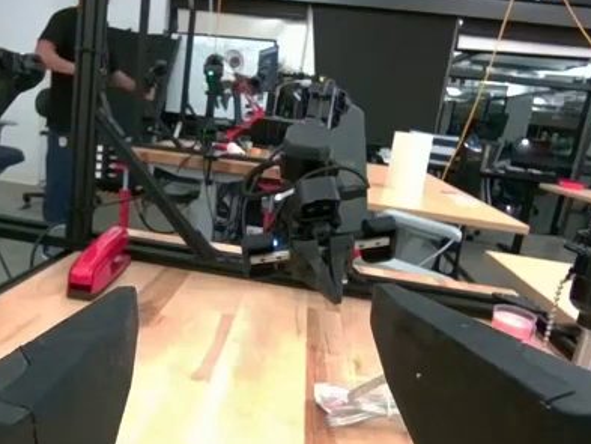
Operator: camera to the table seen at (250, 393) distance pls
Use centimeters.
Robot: 46.8 cm
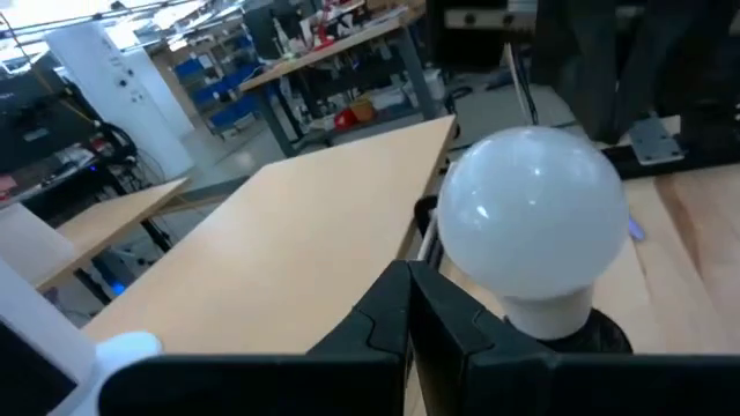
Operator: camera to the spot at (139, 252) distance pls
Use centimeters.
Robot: 292.7 cm
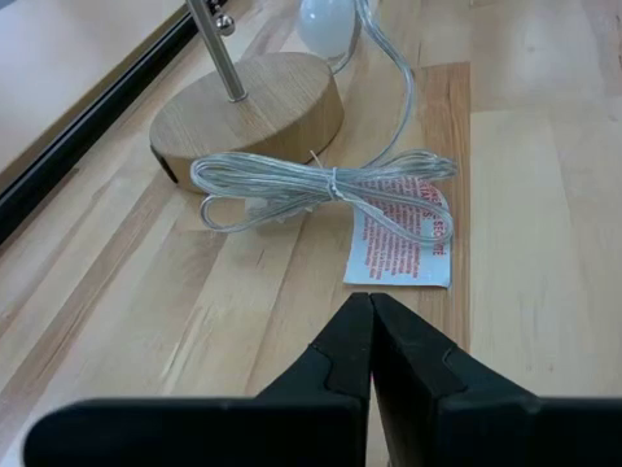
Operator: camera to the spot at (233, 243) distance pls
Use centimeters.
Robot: 24.7 cm
